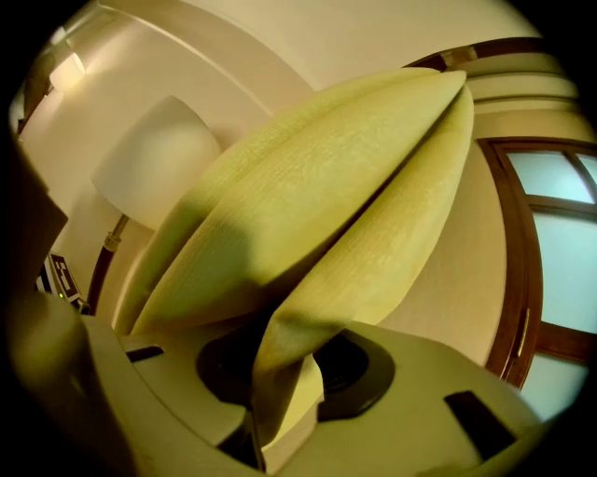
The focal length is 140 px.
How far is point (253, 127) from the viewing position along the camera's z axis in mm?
812

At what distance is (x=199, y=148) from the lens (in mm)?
382

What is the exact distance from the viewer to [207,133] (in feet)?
1.235

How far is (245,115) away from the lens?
2.538 feet

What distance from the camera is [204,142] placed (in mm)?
386

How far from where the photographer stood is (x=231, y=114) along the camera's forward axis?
0.722 metres

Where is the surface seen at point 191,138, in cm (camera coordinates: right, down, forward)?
(-36.5, -33.8, 34.3)

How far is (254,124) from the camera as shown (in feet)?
2.666

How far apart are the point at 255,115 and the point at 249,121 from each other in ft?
0.272

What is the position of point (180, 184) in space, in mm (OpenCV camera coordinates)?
(-408, -184, 378)

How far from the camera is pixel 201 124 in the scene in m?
0.341

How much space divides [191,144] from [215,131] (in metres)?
0.517

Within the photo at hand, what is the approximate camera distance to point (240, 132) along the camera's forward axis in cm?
77.0

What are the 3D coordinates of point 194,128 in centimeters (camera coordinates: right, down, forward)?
(-35.4, -37.1, 33.2)
